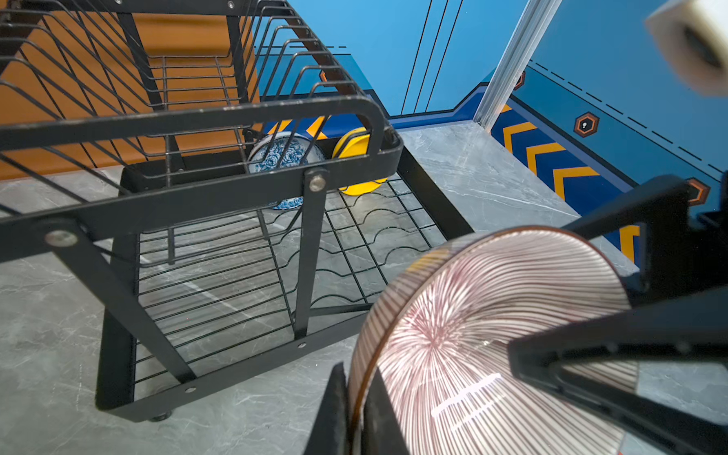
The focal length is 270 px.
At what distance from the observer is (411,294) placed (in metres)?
0.08

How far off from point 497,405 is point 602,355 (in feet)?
0.17

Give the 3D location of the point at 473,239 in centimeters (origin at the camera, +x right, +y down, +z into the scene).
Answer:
(3.6, 0.3, 9.1)

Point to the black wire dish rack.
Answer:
[228,114]

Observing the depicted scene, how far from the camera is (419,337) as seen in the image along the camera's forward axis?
12.6 cm

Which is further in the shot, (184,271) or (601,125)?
(601,125)

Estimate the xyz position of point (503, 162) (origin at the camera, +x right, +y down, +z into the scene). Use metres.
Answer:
(0.317, -0.140, 0.633)

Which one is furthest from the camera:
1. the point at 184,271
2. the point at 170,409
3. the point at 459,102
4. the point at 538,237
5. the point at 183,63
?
the point at 459,102

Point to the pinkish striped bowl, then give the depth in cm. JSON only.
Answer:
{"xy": [482, 343], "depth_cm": 13.3}

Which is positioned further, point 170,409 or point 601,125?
point 601,125

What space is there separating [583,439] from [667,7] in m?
0.15

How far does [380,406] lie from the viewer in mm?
73

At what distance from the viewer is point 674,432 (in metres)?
0.09

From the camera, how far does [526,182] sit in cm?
60.0

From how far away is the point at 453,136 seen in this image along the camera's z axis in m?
0.67

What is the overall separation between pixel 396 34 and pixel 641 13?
1.362 feet

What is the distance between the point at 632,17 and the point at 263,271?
28.88 inches

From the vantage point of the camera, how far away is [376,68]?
544 millimetres

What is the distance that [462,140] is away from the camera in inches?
26.08
